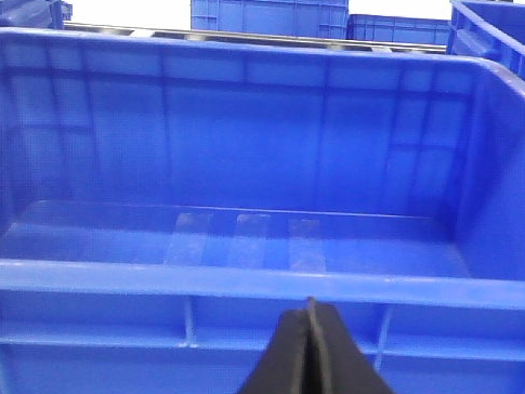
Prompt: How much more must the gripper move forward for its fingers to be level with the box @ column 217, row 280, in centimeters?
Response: 5.8 centimetres

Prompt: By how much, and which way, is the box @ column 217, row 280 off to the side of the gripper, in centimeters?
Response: left: 3.1 centimetres

